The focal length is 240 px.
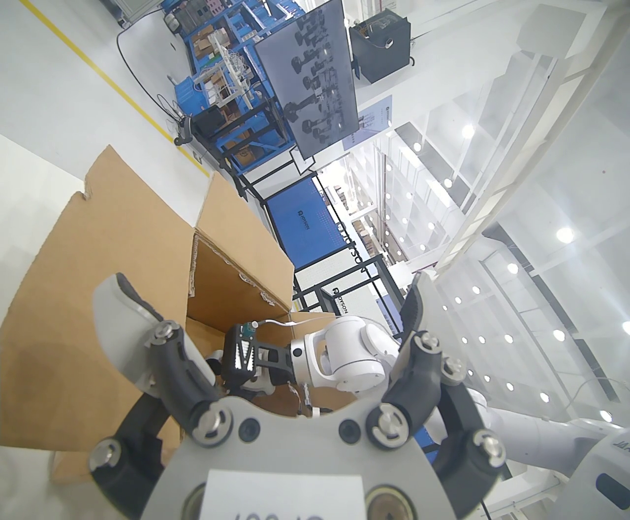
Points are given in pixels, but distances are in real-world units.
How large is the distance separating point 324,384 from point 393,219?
7.151m

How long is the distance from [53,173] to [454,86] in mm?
4713

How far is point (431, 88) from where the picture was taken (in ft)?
10.644

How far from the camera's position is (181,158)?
212.3cm

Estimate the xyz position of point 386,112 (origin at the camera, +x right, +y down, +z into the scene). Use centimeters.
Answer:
(124.3, -222.8, 336.9)

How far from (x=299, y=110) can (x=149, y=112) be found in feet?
4.646

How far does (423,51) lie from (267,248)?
13.664 feet

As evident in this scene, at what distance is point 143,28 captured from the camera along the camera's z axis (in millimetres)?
2541

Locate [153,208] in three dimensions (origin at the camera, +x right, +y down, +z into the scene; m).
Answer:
(-0.148, -0.056, 0.232)

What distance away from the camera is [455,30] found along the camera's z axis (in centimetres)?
282.4

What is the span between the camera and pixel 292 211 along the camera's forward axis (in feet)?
12.329

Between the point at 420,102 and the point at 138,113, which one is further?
the point at 420,102

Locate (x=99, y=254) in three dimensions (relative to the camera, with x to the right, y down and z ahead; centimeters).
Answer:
(-14.3, -0.7, 16.1)

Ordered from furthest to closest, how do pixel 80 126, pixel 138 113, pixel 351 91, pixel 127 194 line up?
pixel 351 91 → pixel 138 113 → pixel 80 126 → pixel 127 194

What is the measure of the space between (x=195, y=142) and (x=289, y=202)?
1642 millimetres

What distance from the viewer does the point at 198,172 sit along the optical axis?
7.576 ft

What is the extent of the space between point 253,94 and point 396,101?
6.695ft

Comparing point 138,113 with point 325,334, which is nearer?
point 325,334

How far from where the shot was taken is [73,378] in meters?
0.123

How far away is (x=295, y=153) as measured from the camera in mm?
3126

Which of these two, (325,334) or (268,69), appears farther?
(268,69)

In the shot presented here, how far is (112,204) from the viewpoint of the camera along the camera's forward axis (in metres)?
0.185

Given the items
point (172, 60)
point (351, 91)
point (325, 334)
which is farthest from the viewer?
point (172, 60)
